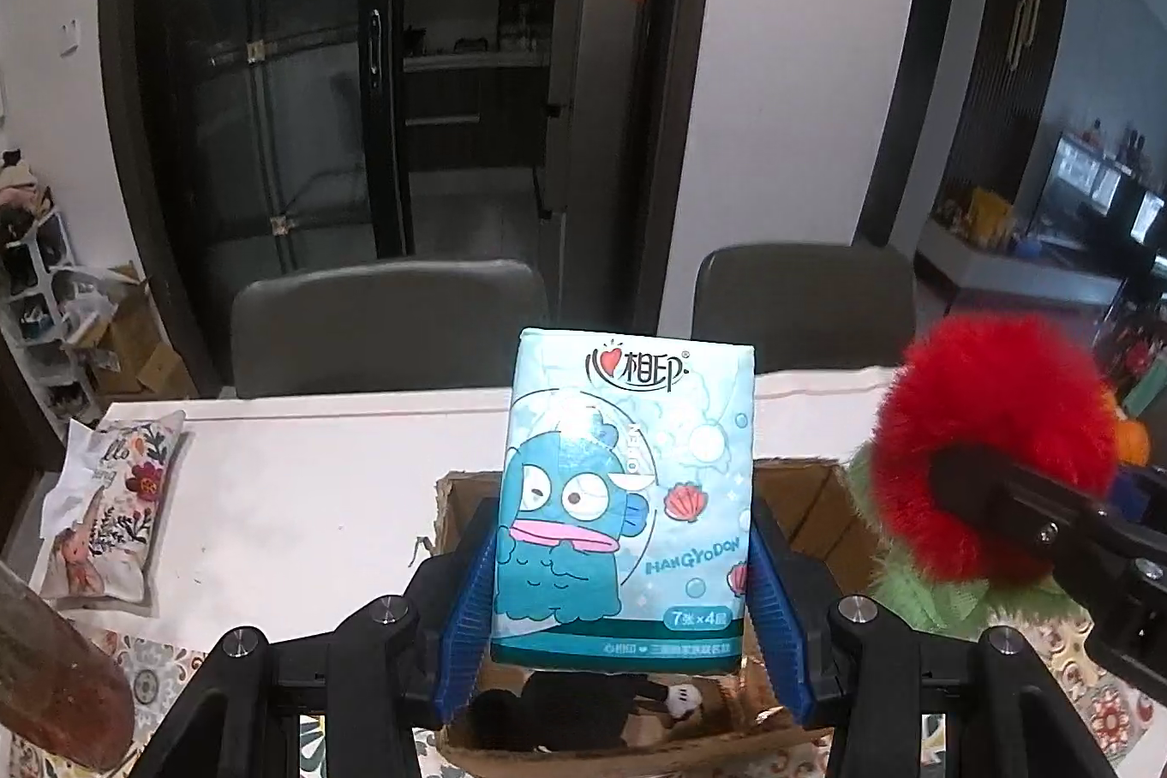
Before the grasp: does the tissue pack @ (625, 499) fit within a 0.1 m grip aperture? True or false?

true

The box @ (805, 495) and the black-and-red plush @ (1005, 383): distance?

0.226 m

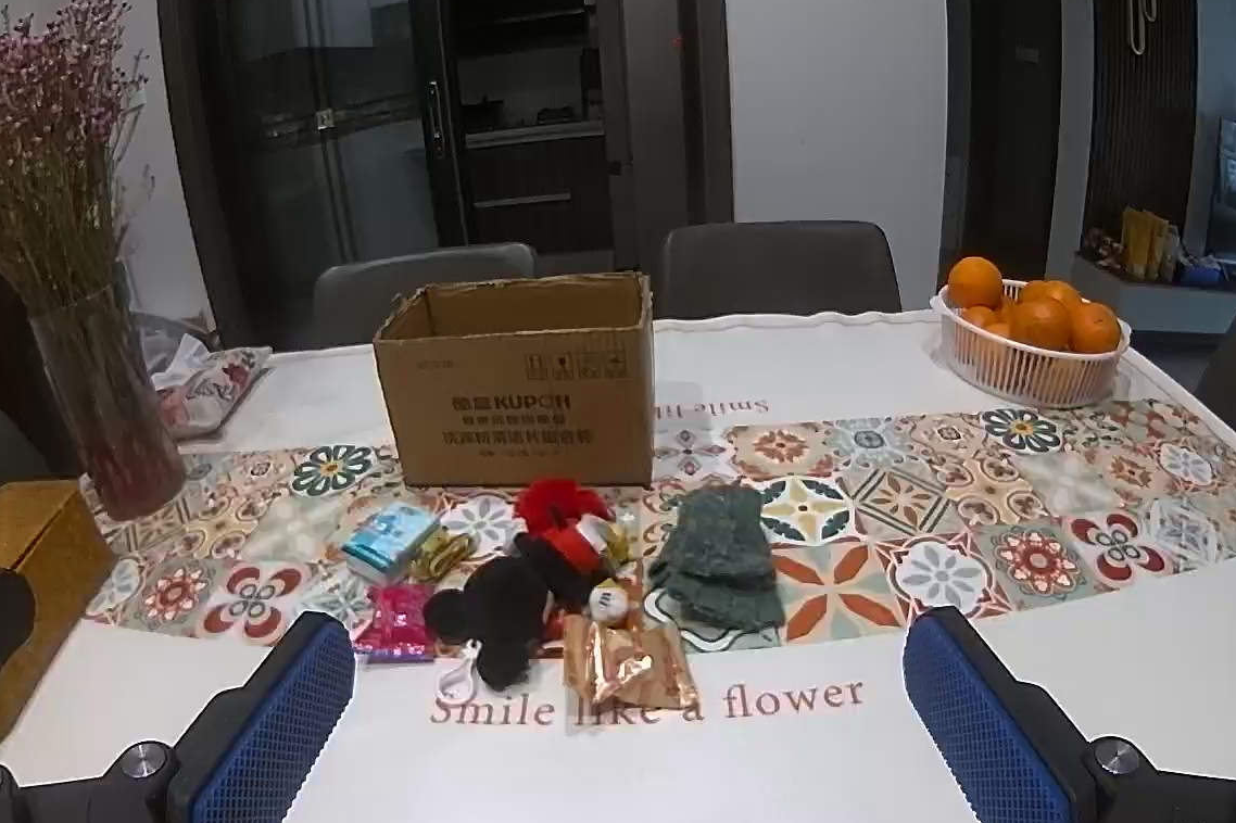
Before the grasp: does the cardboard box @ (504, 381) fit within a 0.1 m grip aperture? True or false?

false

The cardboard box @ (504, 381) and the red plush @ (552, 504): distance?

0.125 m

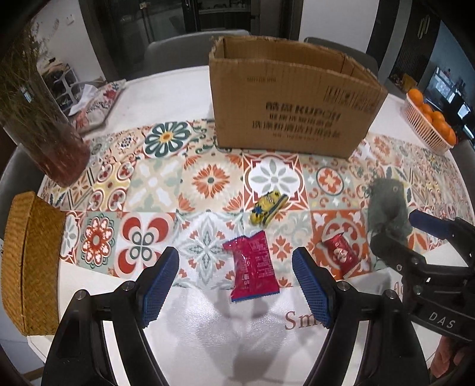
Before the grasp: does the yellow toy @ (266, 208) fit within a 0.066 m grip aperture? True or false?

true

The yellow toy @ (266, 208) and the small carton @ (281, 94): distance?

0.138 m

